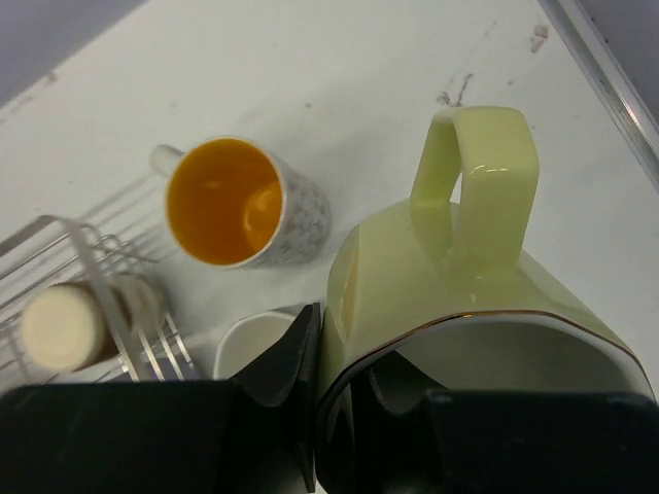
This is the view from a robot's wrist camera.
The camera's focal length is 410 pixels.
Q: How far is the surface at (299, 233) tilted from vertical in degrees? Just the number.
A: 0
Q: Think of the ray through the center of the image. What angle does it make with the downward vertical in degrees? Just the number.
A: 14
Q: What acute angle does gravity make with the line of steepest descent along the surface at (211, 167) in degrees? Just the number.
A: 14
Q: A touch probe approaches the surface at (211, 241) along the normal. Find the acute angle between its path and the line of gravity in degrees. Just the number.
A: 84
